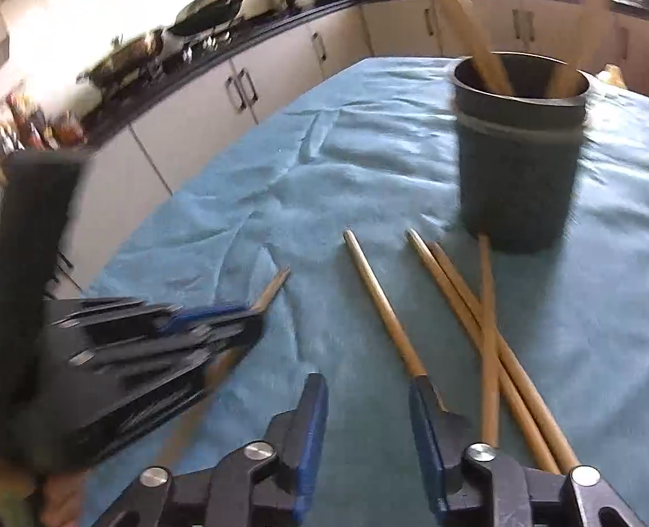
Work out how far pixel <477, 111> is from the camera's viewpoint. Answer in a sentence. It's about 5.6 in away.
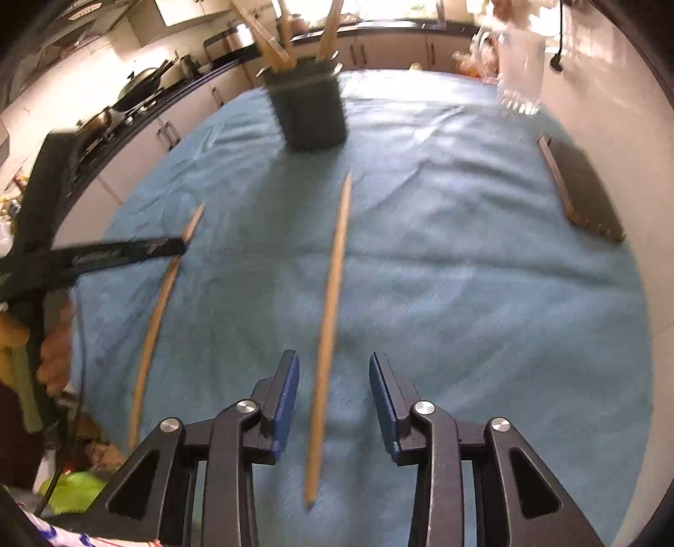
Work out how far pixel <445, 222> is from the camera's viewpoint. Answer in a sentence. It's about 6.7 in away.
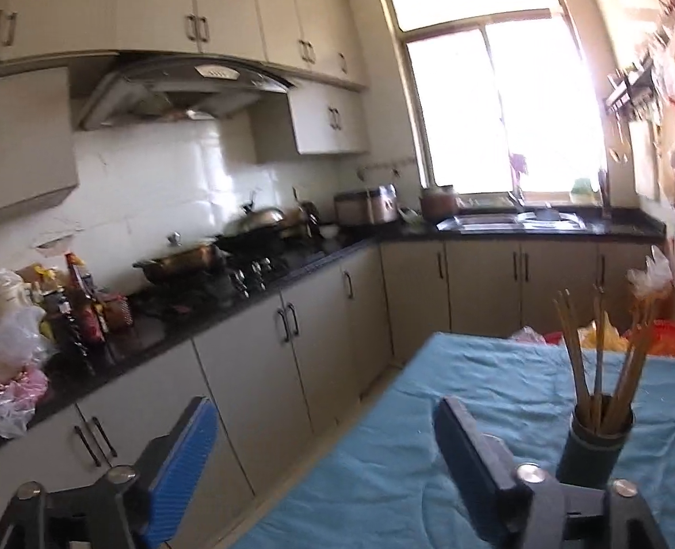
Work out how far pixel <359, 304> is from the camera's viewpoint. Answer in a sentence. It's about 65.7 in away.
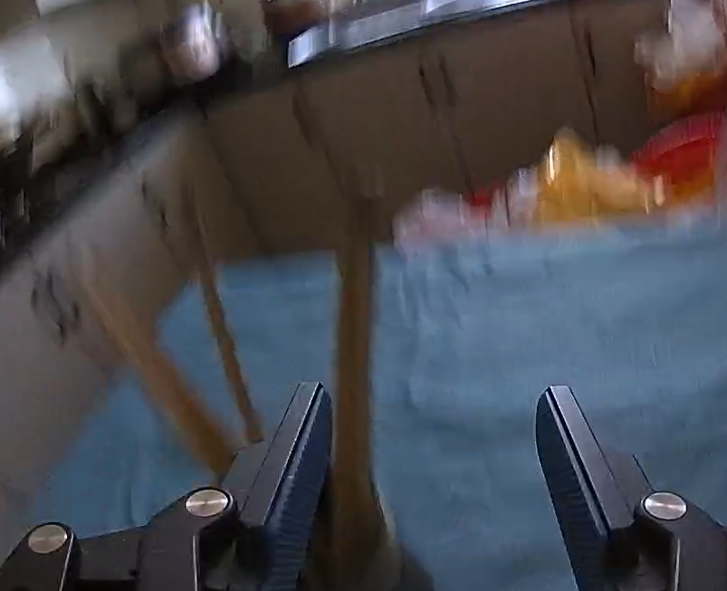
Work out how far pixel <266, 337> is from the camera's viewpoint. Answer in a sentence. It's about 20.2 in away.
